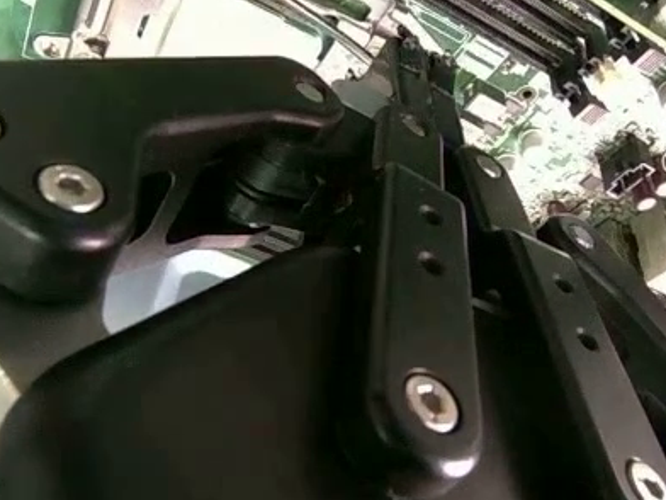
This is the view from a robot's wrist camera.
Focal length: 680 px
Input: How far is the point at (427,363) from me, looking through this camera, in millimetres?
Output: Roughly 74mm.
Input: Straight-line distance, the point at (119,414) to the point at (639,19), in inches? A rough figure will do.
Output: Somewhere around 5in.
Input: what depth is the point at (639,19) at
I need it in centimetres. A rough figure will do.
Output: I'd say 14cm.
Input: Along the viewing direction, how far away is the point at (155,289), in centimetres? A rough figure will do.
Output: Close to 25cm.
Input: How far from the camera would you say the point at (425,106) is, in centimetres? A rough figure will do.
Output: The depth is 14cm.
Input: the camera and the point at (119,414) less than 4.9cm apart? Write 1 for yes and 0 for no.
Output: 0
